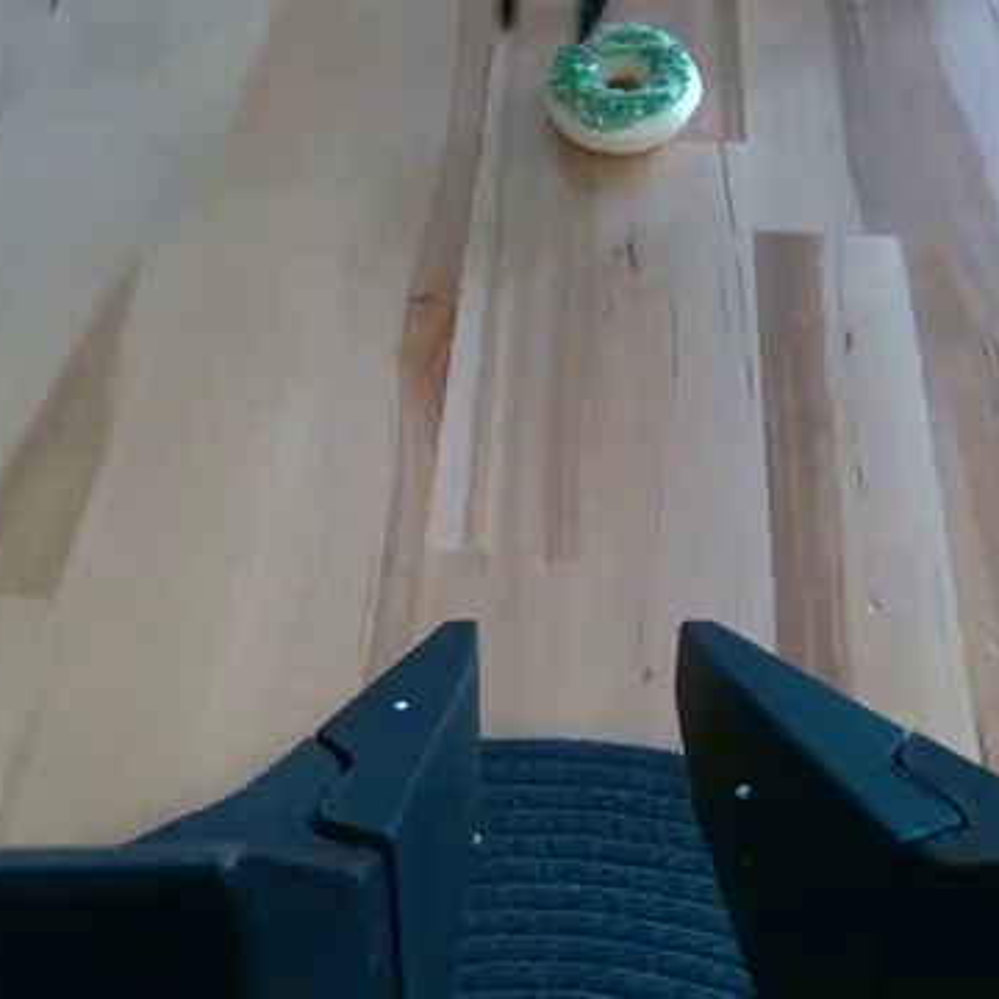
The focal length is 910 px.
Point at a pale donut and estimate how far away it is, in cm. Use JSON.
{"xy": [617, 120], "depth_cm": 28.3}
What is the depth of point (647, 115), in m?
0.28
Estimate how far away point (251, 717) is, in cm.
21.0
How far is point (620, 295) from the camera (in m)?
0.27
